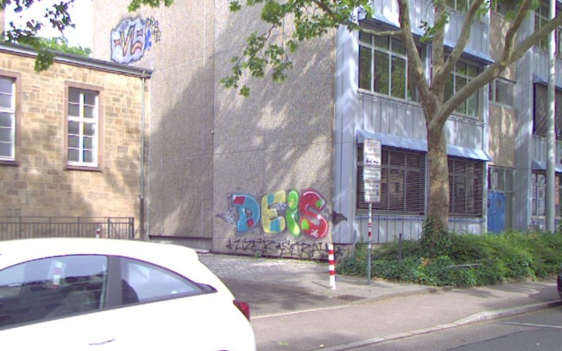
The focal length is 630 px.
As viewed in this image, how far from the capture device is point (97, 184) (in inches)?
1001

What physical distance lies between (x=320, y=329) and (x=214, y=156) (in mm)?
15485

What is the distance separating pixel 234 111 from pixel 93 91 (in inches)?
259

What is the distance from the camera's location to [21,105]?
23.2 meters

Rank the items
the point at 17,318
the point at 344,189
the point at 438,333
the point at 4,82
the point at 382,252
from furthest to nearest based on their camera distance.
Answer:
the point at 4,82, the point at 344,189, the point at 382,252, the point at 438,333, the point at 17,318

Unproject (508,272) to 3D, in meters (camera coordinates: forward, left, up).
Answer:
(16.90, -5.83, -2.44)

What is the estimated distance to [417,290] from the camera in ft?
44.7

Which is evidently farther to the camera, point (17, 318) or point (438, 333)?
point (438, 333)

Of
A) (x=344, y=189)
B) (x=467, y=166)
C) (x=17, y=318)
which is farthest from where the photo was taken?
(x=467, y=166)

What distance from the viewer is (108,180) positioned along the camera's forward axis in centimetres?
2579

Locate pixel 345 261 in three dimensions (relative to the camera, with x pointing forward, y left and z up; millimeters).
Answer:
(16501, -1637, -2142)

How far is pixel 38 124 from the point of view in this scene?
23.6 meters

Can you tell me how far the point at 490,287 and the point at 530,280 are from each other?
2852 millimetres

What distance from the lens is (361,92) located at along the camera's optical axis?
2046 centimetres

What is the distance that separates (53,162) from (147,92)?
17.8ft

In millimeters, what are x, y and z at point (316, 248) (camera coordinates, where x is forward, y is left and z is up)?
(20524, -1120, -2298)

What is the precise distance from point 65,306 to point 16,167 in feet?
67.3

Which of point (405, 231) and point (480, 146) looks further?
point (480, 146)

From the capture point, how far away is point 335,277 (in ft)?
49.8

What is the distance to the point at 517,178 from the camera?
29742mm

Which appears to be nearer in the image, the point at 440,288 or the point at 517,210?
the point at 440,288

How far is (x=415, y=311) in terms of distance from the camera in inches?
453

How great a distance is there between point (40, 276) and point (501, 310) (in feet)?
30.9
